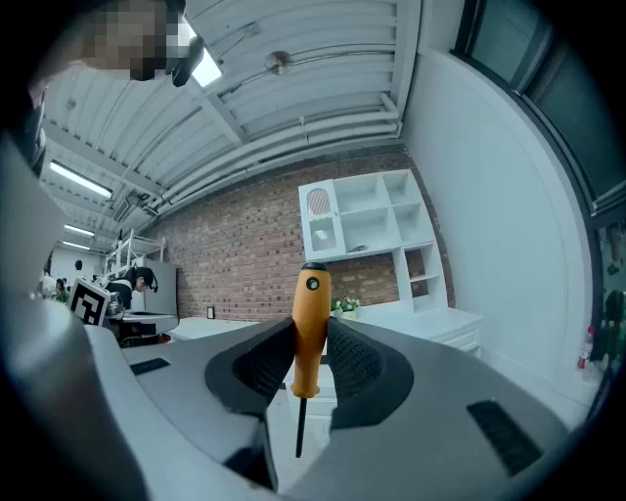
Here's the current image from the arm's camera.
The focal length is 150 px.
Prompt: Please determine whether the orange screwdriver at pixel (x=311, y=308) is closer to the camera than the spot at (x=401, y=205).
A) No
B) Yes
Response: B)

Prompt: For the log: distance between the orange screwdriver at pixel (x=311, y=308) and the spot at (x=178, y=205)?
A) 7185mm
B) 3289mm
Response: B)

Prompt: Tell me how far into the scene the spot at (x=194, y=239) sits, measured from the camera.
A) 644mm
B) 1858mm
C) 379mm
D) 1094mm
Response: B)

